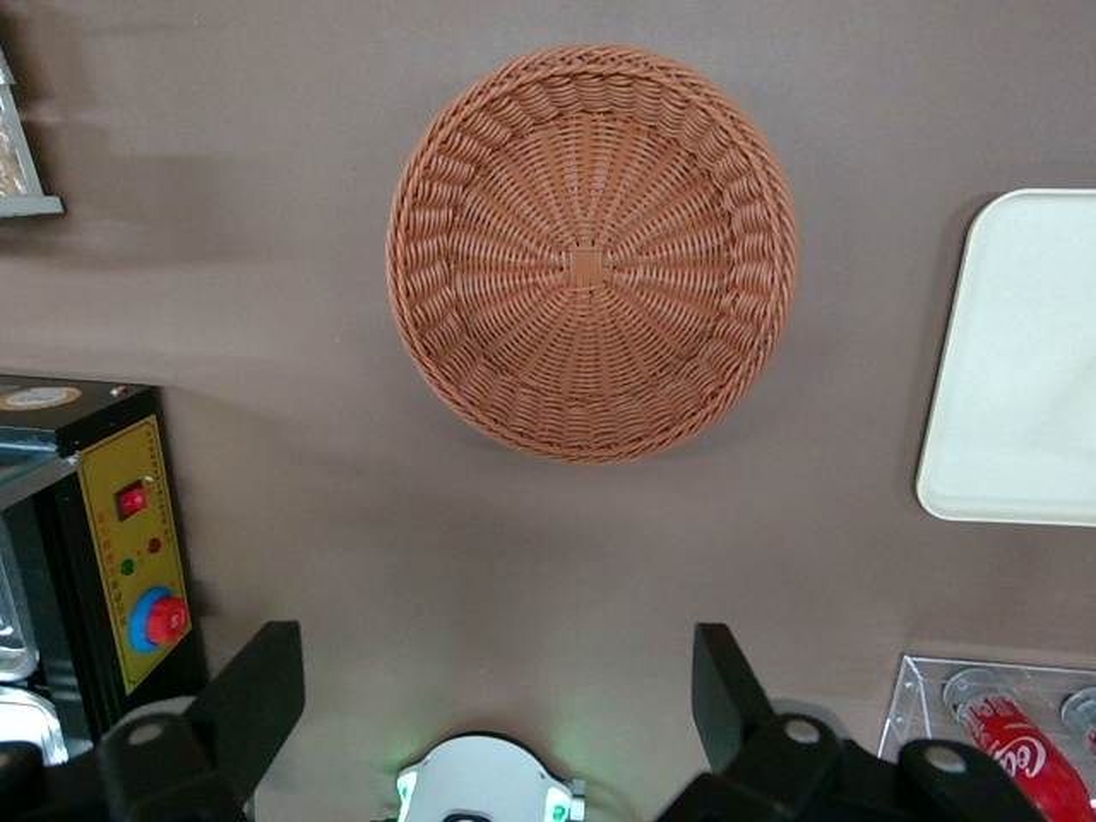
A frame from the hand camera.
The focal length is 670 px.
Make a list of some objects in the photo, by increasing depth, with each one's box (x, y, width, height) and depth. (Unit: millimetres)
- round wicker basket: [387, 46, 409, 416]; 509 mm
- black and yellow machine: [0, 375, 209, 389]; 536 mm
- white rectangular tray: [916, 190, 180, 336]; 539 mm
- red soda can: [944, 668, 152, 154]; 566 mm

